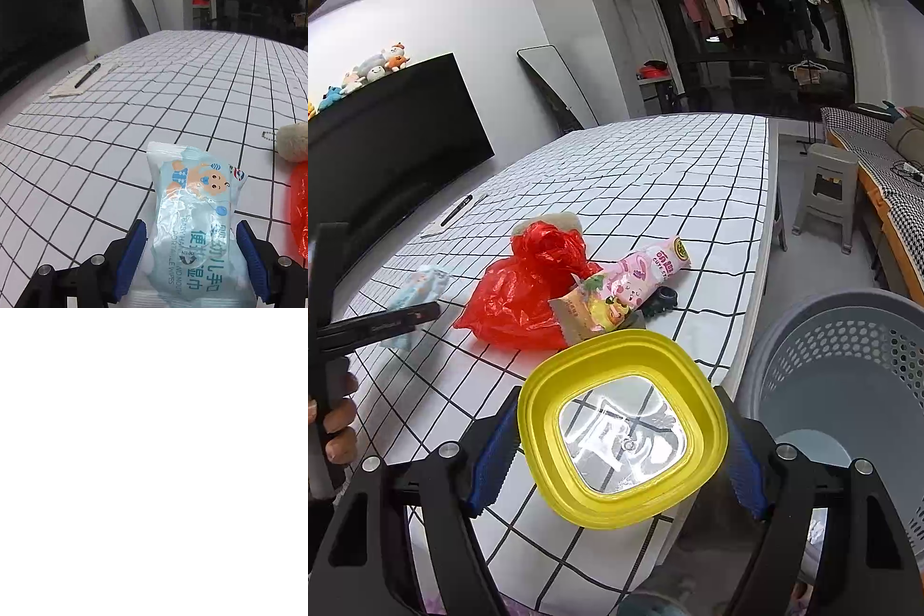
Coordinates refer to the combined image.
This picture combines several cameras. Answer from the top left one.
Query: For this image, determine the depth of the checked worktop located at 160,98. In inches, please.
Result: 12.5 in
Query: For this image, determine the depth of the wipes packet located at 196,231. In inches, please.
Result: 3.2 in
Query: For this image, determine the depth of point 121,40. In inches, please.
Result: 71.2 in
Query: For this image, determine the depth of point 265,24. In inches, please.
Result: 95.9 in
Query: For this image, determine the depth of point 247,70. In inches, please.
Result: 15.1 in
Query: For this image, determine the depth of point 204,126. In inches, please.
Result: 9.7 in
